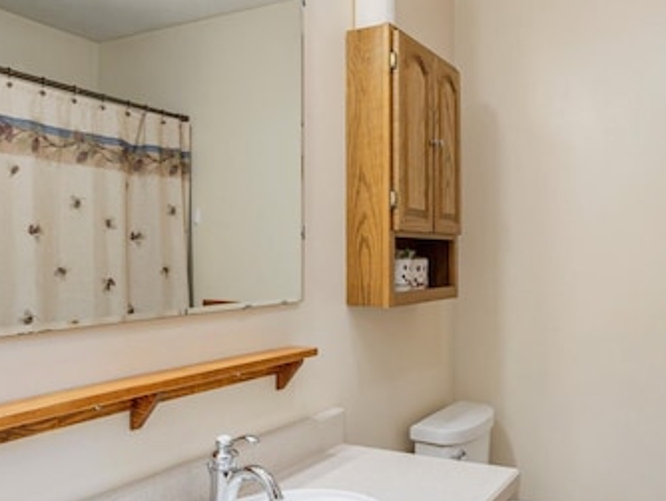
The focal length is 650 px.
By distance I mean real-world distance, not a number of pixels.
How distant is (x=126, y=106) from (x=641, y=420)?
184cm

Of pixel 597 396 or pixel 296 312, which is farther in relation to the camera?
pixel 597 396

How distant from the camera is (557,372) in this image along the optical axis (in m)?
2.23

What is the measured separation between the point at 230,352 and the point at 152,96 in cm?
55

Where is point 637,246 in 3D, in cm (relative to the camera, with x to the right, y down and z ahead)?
(103, -1, 209)

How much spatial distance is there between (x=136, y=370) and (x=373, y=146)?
0.85 metres

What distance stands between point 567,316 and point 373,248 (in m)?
0.89

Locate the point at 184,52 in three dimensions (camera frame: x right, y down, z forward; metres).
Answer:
(-0.29, -0.40, 1.36)

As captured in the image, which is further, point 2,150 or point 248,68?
point 248,68

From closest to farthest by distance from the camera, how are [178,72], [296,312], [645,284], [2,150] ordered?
[2,150]
[178,72]
[296,312]
[645,284]

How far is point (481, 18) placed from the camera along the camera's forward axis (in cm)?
242

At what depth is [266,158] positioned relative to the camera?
1543 mm

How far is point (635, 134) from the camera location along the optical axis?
210cm

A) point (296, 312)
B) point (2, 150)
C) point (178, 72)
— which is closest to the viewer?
point (2, 150)

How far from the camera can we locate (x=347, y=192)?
1.79m

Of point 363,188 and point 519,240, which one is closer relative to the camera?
point 363,188

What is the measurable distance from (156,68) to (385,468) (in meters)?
0.99

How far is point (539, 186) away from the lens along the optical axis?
2.28 metres

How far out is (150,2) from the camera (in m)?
1.29

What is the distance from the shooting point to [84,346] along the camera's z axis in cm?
116

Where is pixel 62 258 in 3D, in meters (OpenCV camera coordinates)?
(-0.44, 0.01, 1.12)

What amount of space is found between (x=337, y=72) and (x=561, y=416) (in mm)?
1410

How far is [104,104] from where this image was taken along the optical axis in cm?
121
